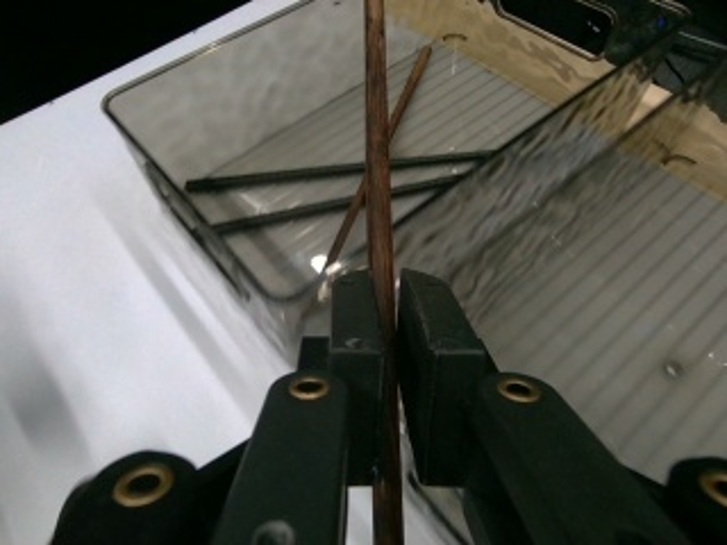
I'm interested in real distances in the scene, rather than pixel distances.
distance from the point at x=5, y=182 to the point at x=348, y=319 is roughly 33.2 cm
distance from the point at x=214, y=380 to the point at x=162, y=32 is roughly 35.5 cm
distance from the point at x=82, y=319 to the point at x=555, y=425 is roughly 25.8 cm
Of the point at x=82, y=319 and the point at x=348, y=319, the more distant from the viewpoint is the point at x=82, y=319.
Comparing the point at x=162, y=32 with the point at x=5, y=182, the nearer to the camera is the point at x=5, y=182.
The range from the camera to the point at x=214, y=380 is 23.4 cm.
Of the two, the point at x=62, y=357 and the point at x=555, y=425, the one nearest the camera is the point at x=555, y=425.
